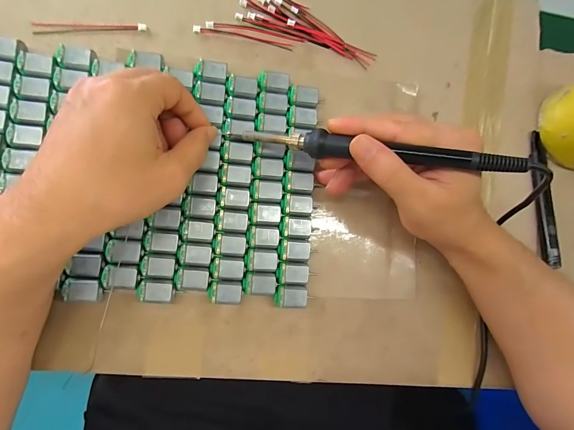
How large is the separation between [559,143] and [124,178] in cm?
38.5

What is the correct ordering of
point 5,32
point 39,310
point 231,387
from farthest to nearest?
point 231,387 > point 5,32 > point 39,310

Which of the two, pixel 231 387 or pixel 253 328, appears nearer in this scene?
pixel 253 328

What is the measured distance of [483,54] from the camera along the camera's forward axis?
1.084ft

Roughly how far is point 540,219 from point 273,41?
31.0 centimetres

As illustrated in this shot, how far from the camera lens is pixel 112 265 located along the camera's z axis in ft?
0.82

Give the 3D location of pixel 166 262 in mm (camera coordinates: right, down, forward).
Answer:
(-96, 38, 257)

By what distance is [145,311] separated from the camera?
10.33 inches

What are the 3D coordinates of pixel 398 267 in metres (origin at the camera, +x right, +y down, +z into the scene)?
(0.102, 0.048, 0.295)

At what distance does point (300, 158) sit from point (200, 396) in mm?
330

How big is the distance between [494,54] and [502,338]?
0.28 meters

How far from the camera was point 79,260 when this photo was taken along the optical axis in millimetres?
245

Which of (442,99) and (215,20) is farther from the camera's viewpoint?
(442,99)

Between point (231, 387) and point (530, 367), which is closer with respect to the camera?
point (530, 367)

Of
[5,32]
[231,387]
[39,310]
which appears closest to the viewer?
[39,310]

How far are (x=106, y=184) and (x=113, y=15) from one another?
190 mm

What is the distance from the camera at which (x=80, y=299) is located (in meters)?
0.24

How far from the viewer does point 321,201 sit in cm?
29.2

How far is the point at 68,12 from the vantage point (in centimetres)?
27.2

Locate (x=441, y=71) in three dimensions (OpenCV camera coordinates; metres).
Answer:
(0.155, -0.144, 0.323)

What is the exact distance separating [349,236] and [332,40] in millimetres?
186

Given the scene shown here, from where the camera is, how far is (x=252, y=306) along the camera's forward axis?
0.909 feet

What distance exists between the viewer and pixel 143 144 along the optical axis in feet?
0.61
